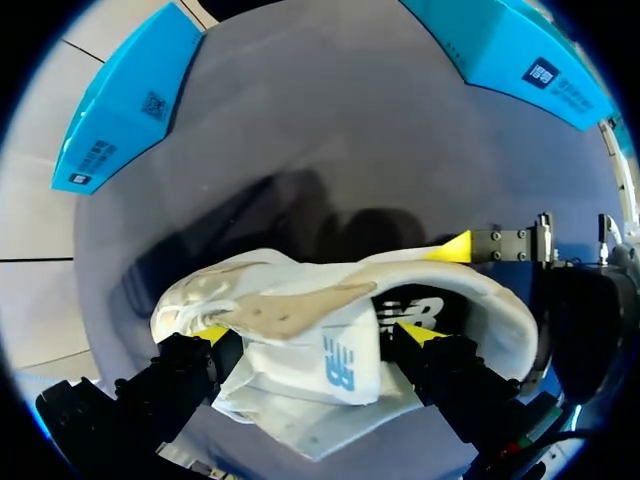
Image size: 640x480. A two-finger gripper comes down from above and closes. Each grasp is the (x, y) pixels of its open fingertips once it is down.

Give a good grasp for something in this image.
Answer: [[279, 276], [291, 351]]

